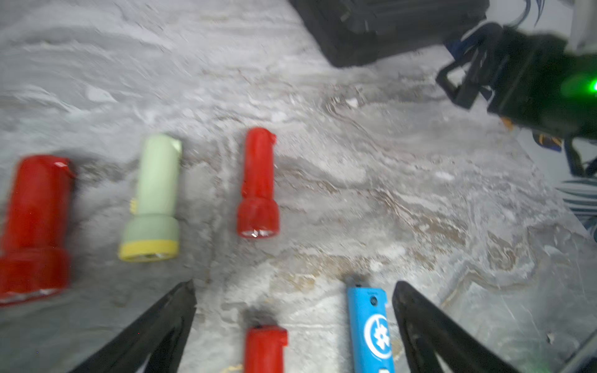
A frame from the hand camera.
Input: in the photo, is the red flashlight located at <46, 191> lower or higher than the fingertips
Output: higher
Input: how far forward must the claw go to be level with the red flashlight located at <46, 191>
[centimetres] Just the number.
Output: 9.9
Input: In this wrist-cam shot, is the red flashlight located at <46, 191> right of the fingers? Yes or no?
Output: no
